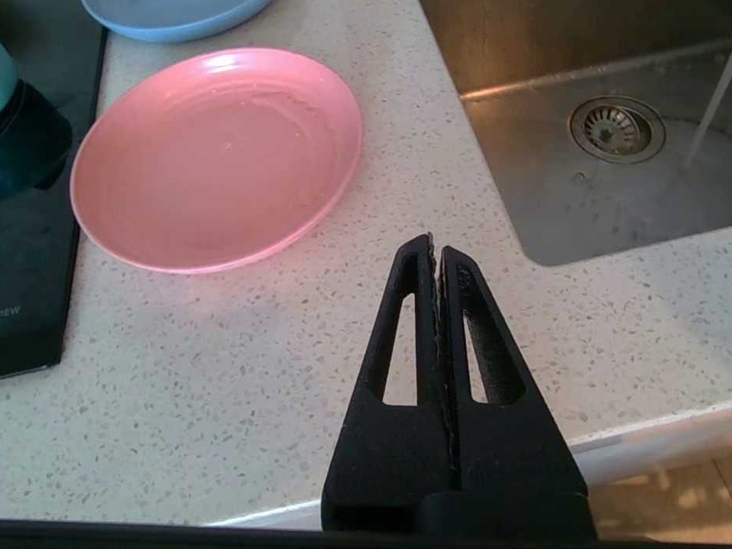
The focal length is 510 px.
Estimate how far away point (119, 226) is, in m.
0.32
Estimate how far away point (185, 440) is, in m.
0.27
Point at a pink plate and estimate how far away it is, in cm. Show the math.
Pixel: (220, 150)
Edges: (77, 216), (358, 107)
Size in pixels = sqrt((358 - 77)^2 + (216 - 107)^2) = 301 px
Real size: about 19.7 cm
Distance = focal length * real size / size in pixels = 510 * 19.7 / 301 = 33.4 cm
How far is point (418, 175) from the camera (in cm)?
34.8
